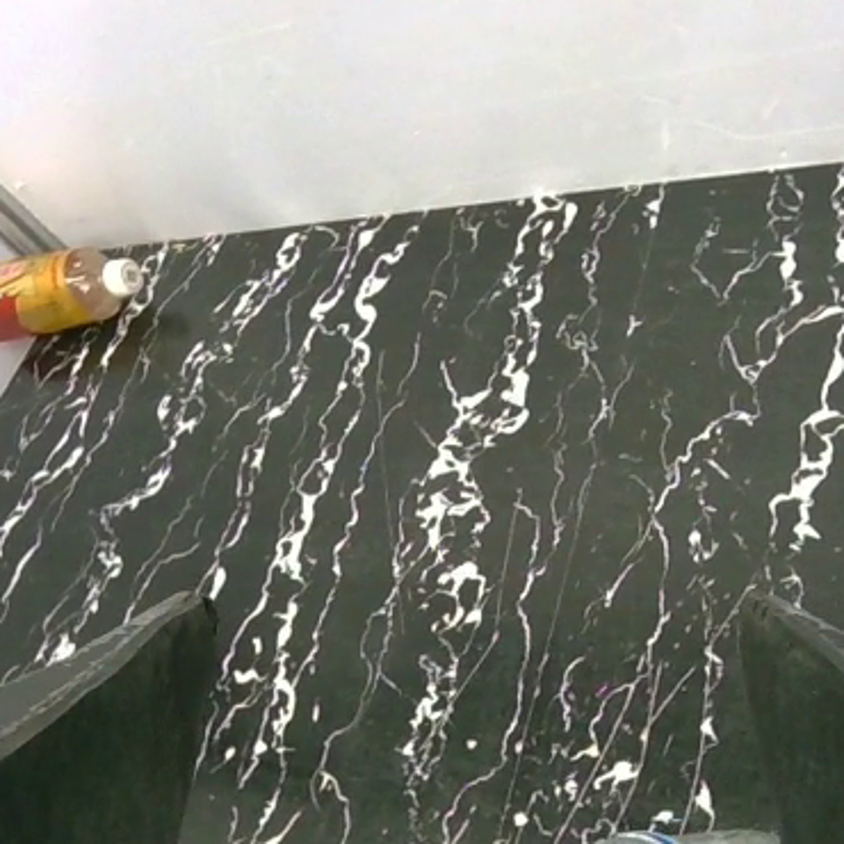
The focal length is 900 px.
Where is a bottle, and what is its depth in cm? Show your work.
Location: (49, 293)
Edges: (44, 256), (56, 330)
Size in the image = √((56 − 44)² + (330 − 256)²) = 75 px
True size ≈ 6.6 cm
Distance from the camera = focal length × true size ÷ size in the image = 900 × 6.6 ÷ 75 = 79.2 cm
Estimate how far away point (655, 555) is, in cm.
49.0
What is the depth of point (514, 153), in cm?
65.3
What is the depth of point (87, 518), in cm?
68.6
